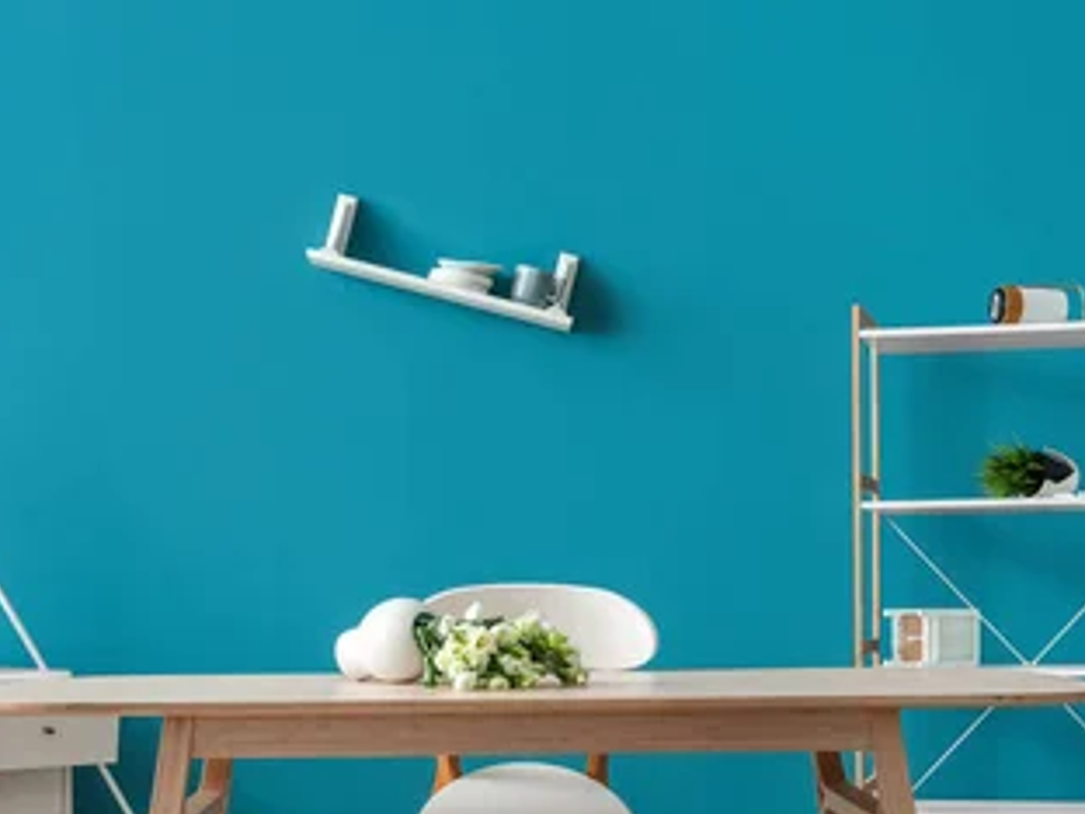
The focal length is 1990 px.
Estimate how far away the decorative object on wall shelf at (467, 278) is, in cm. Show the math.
Edges: (429, 269), (495, 281)
Physical span ≈ 13.0 cm
Apparent span = √((495 - 429)² + (281 - 269)²) = 67 px
Depth = focal length × physical span / apparent span = 1990 × 13.0 / 67 = 386.1 cm
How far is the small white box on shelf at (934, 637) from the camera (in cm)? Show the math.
Edges: (887, 638), (981, 636)
Physical span ≈ 16.9 cm
Apparent span = √((981 - 887)² + (638 - 636)²) = 94 px
Depth = focal length × physical span / apparent span = 1990 × 16.9 / 94 = 357.8 cm
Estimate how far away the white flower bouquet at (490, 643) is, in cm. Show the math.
Edges: (419, 648), (576, 649)
Physical span ≈ 19.4 cm
Apparent span = √((576 - 419)² + (649 - 648)²) = 157 px
Depth = focal length × physical span / apparent span = 1990 × 19.4 / 157 = 245.9 cm
